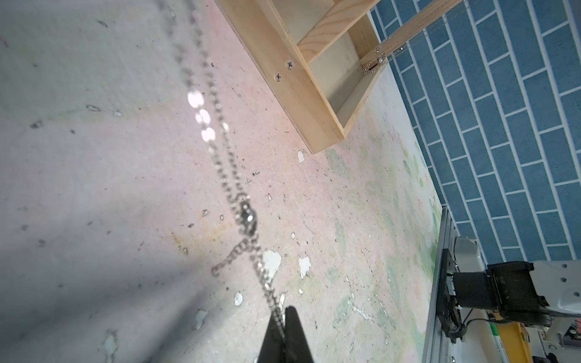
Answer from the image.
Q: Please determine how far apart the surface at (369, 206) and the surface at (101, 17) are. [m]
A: 0.29 m
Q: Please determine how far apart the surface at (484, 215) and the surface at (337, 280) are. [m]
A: 0.67 m
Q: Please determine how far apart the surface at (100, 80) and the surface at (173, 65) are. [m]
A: 0.04 m
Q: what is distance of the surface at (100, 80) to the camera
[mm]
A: 102 mm
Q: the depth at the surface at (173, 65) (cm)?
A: 13 cm
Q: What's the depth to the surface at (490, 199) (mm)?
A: 575 mm
